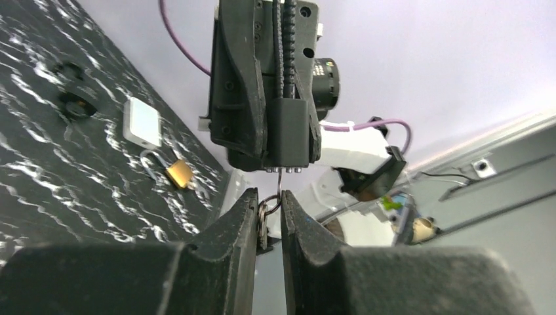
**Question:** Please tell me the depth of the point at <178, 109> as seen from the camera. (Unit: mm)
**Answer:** 771 millimetres

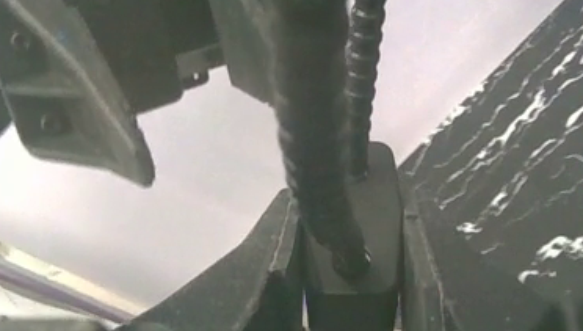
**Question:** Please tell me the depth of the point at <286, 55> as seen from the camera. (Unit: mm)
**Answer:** 80 millimetres

